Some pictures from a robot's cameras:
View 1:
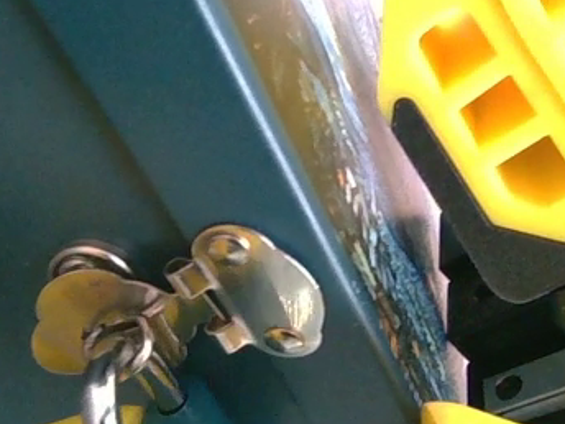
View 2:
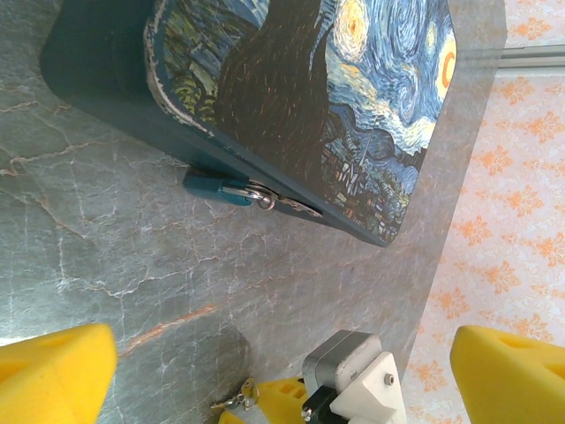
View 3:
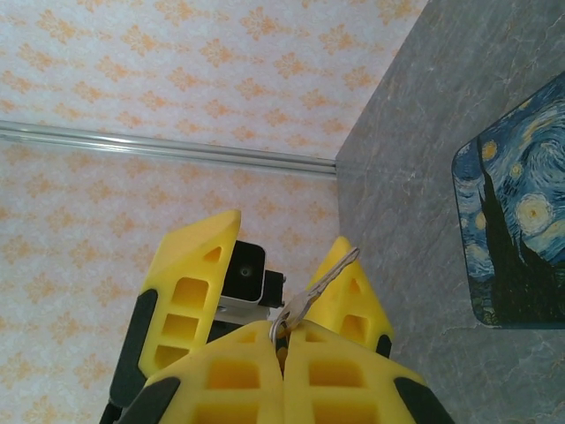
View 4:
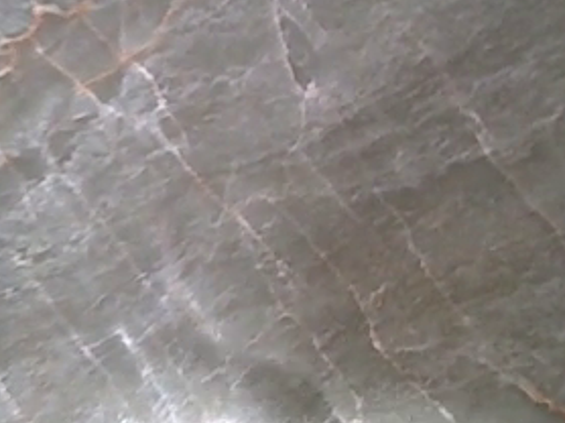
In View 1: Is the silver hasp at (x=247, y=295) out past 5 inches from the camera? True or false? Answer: False
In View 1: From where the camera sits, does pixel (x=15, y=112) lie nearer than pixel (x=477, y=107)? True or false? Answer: True
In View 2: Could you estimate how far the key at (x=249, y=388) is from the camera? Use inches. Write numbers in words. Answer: Ten inches
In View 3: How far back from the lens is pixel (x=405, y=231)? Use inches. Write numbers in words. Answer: Nineteen inches
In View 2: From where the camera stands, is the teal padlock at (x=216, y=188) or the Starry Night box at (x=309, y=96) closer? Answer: The Starry Night box
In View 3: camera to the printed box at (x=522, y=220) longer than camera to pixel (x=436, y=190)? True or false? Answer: False
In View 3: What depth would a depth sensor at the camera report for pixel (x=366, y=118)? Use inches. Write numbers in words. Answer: Twenty-five inches
